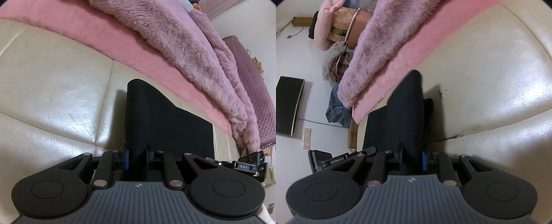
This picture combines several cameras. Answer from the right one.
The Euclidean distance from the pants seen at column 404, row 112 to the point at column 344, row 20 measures 1780 mm.
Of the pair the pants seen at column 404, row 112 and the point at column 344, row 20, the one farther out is the point at column 344, row 20.
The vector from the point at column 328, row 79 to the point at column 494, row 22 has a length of 1761 mm.
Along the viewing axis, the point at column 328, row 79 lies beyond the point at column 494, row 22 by 1212 mm.
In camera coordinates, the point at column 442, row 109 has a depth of 176 mm.
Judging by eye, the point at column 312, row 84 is 1263 mm from the camera.
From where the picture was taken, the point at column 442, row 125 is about 173 mm away.
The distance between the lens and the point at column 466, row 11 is 139 mm.
